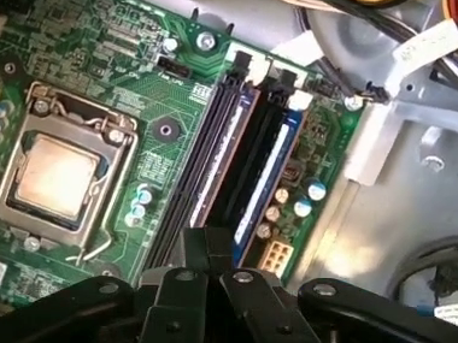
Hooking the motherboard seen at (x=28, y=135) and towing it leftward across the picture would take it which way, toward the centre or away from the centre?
away from the centre
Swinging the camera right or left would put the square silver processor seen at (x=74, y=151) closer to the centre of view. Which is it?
left
